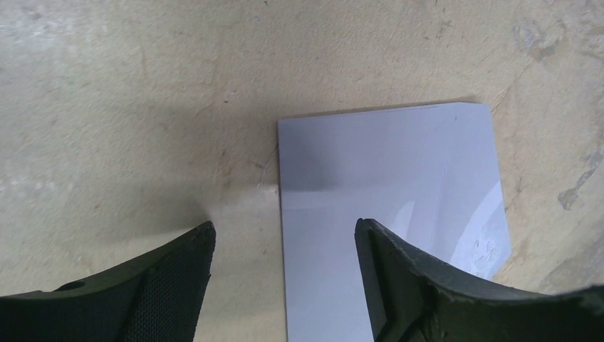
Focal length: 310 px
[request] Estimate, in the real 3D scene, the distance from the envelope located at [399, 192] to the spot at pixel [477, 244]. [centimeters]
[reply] ~10.8 cm.
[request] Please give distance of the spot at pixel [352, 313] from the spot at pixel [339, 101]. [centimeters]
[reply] ~15.7 cm.
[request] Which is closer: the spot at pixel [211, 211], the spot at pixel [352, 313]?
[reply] The spot at pixel [211, 211].
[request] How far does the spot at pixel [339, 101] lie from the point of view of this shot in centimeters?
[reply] ~15.4 cm.
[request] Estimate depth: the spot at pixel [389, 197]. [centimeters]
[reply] ~19.2 cm.
